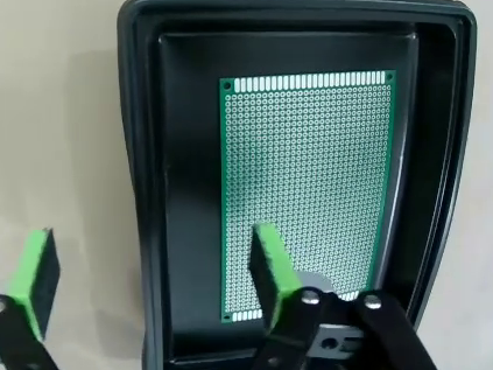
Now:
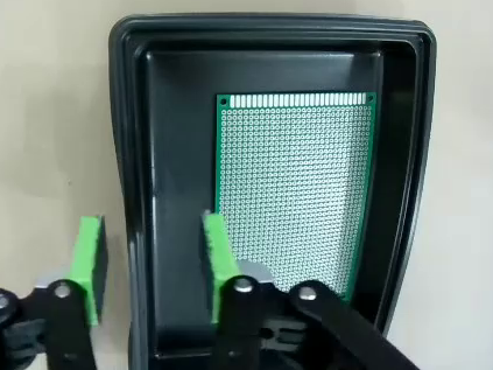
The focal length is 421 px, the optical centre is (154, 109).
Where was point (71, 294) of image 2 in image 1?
on the gripper
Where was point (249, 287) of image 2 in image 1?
on the gripper
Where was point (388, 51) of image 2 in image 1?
moved
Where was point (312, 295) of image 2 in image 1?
on the gripper
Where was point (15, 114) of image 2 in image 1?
out of view
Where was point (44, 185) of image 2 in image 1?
out of view
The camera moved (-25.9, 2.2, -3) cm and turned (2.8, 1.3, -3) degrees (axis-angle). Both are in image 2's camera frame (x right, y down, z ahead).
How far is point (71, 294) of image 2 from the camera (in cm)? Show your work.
Match in image 1: it moves with the camera, so can't triangulate
Depth: about 10.0 cm
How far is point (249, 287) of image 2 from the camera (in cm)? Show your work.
Match in image 1: it moves with the camera, so can't triangulate
Depth: about 10.3 cm
